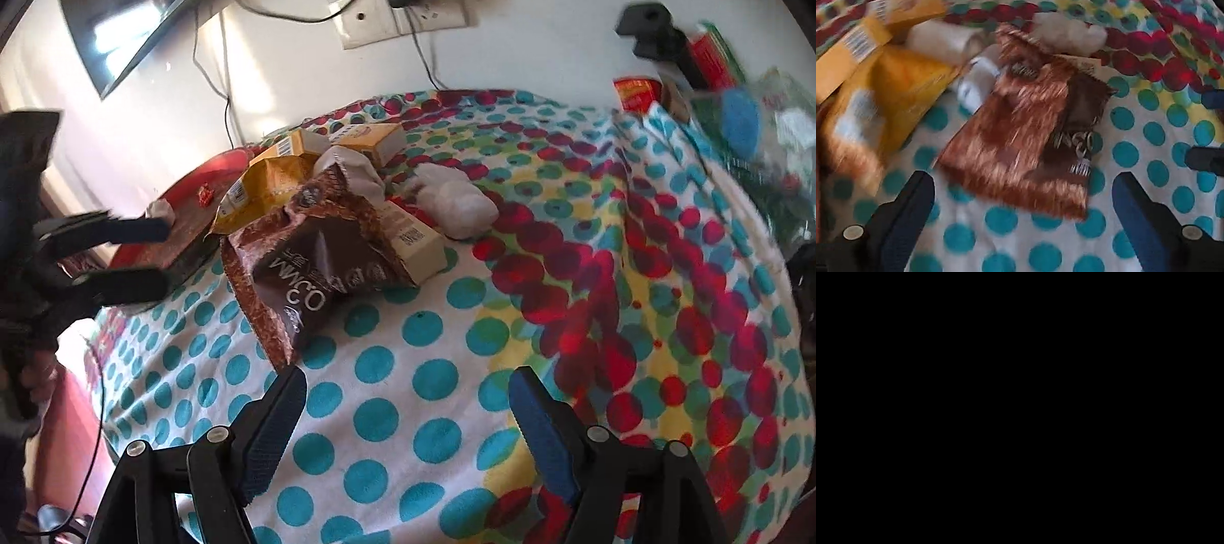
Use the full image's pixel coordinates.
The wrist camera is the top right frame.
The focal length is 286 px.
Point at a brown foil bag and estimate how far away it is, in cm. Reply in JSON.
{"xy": [1027, 127], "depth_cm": 17.2}
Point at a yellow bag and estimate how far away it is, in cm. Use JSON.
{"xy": [883, 109], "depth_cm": 18.0}
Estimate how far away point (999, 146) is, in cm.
16.6
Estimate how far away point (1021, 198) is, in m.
0.18
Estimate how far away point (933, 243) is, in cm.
17.8
